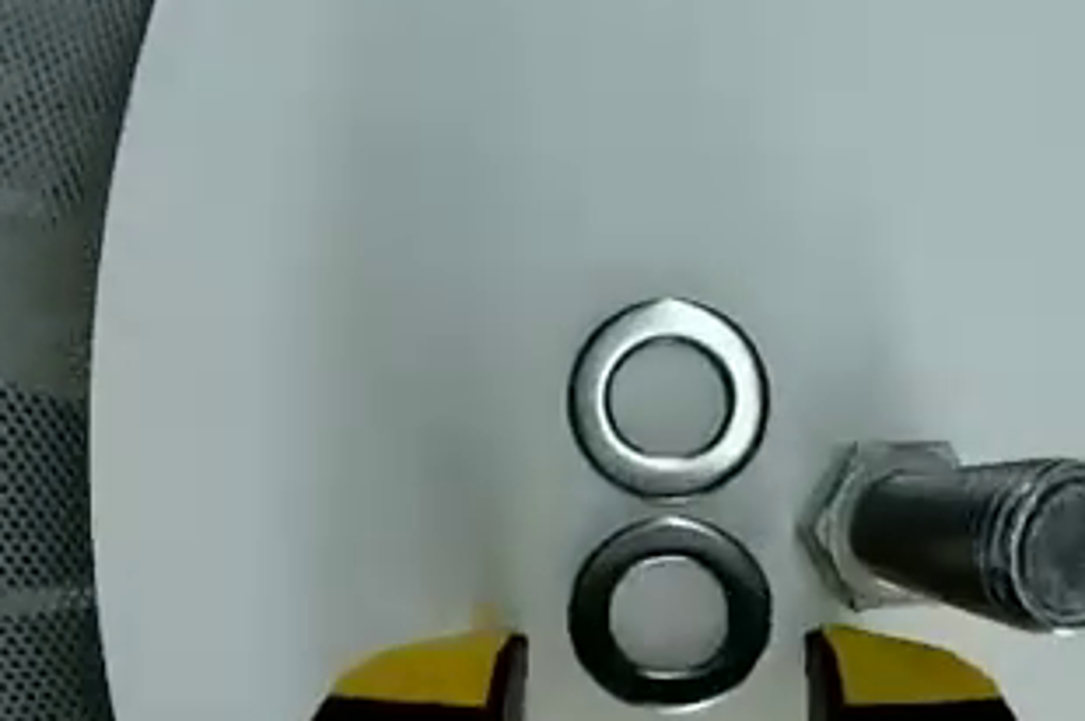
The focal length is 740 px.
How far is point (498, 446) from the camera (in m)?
0.136
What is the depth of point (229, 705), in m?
0.124
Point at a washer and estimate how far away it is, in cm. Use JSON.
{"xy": [670, 316], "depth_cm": 14.0}
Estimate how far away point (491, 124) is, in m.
0.151
